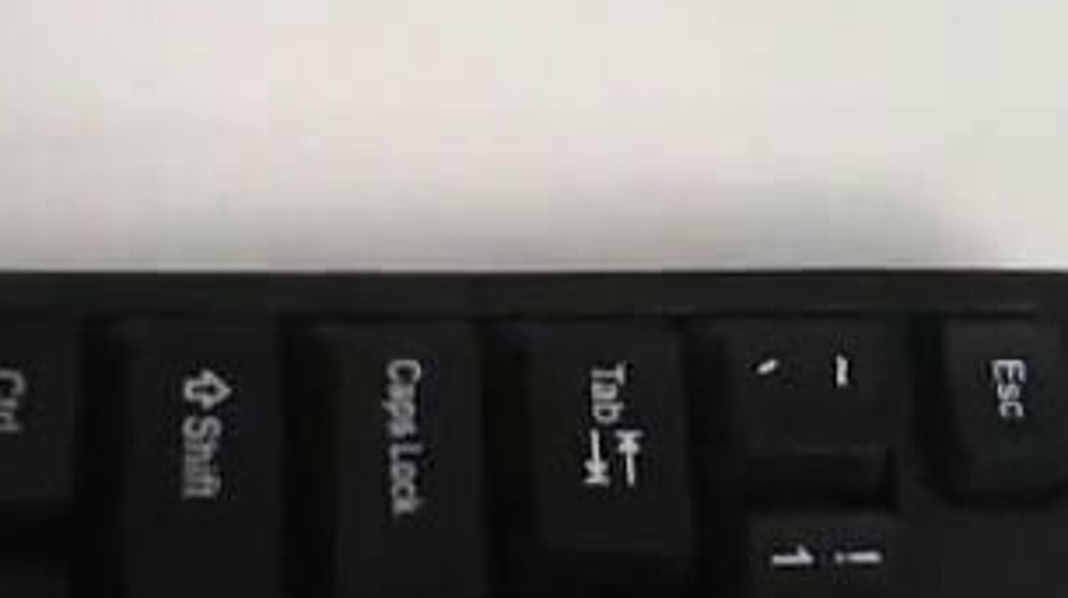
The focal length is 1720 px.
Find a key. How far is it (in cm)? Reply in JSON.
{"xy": [204, 505], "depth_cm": 15.7}
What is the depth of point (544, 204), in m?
0.19
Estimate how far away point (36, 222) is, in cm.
18.7
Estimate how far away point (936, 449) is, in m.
0.16
